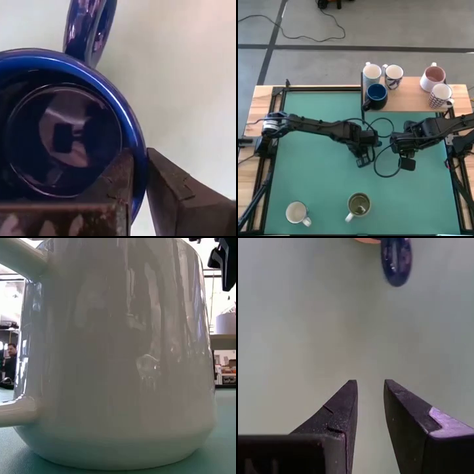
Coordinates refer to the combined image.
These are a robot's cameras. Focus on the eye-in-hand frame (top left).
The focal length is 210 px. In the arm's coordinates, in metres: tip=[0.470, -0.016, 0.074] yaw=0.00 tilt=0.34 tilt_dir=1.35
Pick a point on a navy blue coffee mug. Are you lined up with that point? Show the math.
Navy blue coffee mug: at (25, 131)
Where the gripper would land: (125, 141)
Gap right in the picture ≈ -0.067 m
Gap up in the picture ≈ 0.012 m
Picture right, in the arm's axes = (cos(yaw), sin(yaw)) = (cos(0.00), sin(0.00)) = (1.000, 0.000)
Picture up, in the arm's axes = (-sin(yaw), cos(yaw)) = (0.000, 1.000)
Move = gap right * picture right + gap up * picture up = -0.067 * (1.000, 0.000) + 0.012 * (0.000, 1.000) = (-0.067, 0.012) m
Target = tip + move = (0.470, -0.016) + (-0.067, 0.012) = (0.403, -0.004) m
Distance to move = sqrt((-0.067)^2 + 0.012^2) = 0.068 m
Lined up (within 0.02 m)? 0.068 >= 0.02, so no
